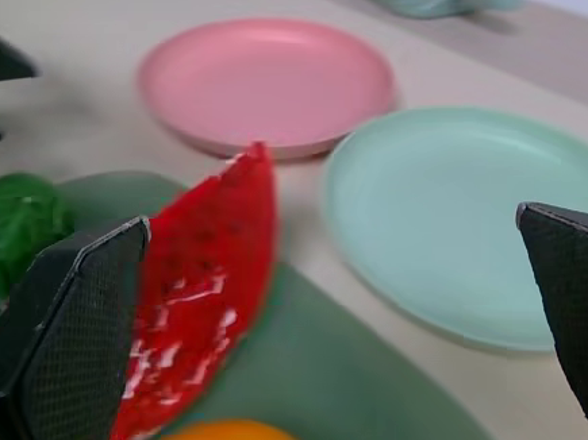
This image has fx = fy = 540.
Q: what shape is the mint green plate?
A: It's round.
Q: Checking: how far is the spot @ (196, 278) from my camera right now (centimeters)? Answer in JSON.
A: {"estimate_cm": 22.3}
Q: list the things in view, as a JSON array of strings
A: ["pink plate", "mint green plate", "shiny red object", "dark green mat or board", "green object at the left edge", "orange rounded object", "pale teal object at the top edge", "black gripper fingers"]
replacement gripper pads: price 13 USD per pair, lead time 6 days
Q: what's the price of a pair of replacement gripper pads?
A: 13 USD
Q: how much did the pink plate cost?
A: The photo doesn't show its price, so I can't tell.
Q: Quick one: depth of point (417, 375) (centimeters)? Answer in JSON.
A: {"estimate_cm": 23.9}
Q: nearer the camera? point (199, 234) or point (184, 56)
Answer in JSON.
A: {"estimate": "point (199, 234)"}
